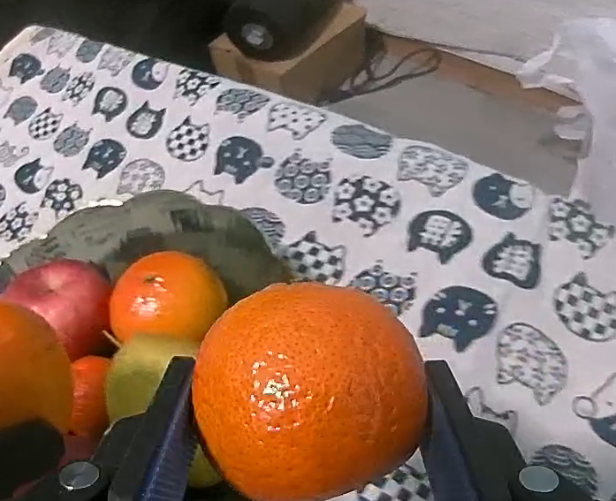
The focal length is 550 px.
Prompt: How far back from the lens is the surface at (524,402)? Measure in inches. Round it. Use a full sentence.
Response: The surface at (524,402) sits 10 in from the camera.

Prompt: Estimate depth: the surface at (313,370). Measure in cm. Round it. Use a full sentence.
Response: The distance between the lens and the surface at (313,370) is 9 cm.

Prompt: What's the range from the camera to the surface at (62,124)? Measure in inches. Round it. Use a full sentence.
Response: The surface at (62,124) lies at roughly 18 in from the camera.

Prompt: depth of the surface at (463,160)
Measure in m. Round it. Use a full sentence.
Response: From the lens, the surface at (463,160) is about 0.33 m away.

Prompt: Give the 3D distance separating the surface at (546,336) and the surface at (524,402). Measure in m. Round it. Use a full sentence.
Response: Taking depth into account, the surface at (546,336) and the surface at (524,402) are 0.04 m apart.

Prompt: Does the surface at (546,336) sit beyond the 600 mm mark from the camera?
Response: No.

